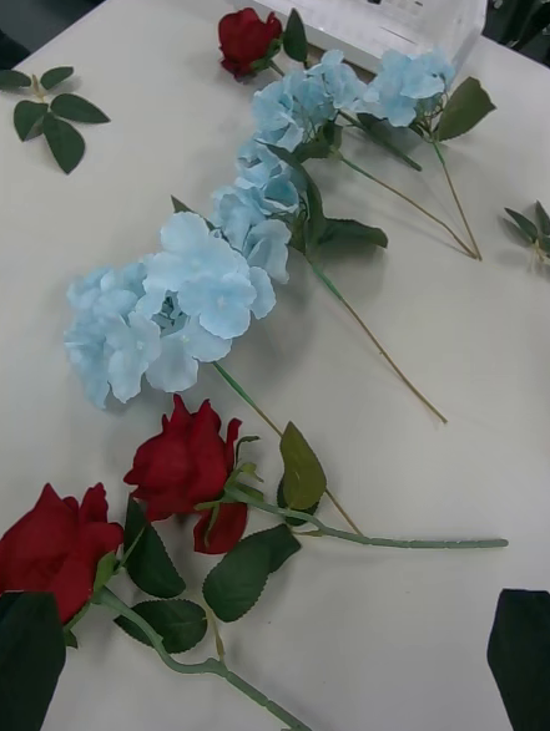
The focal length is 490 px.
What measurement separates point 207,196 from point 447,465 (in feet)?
1.17

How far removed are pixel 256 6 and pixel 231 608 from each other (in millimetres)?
764

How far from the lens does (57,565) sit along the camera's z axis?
259 mm

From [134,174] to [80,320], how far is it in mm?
231

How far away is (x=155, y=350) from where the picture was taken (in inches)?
12.12

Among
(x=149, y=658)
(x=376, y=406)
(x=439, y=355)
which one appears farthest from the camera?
(x=439, y=355)

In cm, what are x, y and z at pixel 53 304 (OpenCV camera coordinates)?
(-18.3, -5.1, 40.3)

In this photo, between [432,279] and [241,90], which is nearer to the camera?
[432,279]

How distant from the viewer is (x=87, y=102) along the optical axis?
1.735ft

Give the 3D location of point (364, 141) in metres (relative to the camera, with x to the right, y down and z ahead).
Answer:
(0.119, -0.299, 0.643)

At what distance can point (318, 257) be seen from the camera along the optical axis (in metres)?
0.51

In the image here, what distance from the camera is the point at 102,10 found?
0.63 meters

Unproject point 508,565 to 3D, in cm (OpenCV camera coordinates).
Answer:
(19.0, 16.4, 39.4)

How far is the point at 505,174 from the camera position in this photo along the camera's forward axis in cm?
69.8

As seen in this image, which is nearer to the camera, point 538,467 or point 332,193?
point 538,467

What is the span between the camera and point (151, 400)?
15.12 inches

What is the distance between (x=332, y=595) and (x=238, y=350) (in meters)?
0.21

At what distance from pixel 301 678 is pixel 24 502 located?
0.22 meters

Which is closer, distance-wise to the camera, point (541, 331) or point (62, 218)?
point (62, 218)

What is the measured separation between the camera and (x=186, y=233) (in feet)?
1.08

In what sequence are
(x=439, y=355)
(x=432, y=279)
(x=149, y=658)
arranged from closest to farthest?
1. (x=149, y=658)
2. (x=439, y=355)
3. (x=432, y=279)

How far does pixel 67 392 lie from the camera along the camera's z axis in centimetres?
37.0

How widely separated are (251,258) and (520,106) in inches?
27.58
